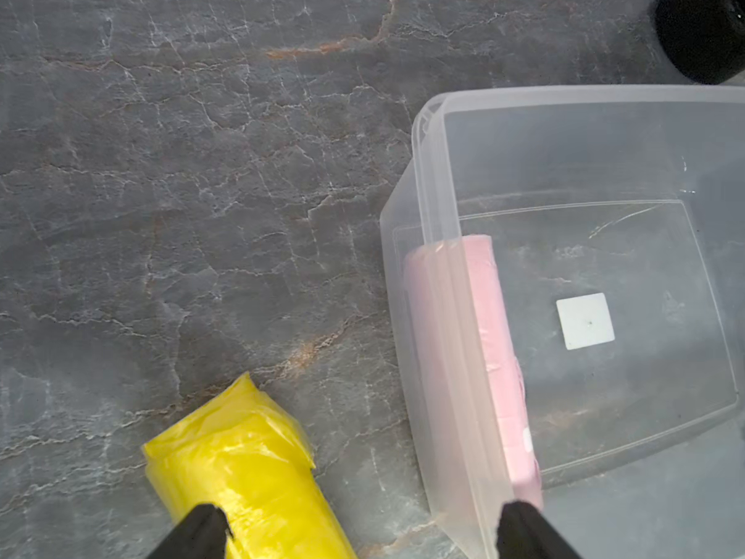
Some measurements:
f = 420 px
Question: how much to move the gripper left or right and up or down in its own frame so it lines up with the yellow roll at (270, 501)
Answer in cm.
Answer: Move the gripper 3 centimeters left and 6 centimeters down.

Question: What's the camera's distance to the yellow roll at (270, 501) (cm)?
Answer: Estimated at 16 centimeters.

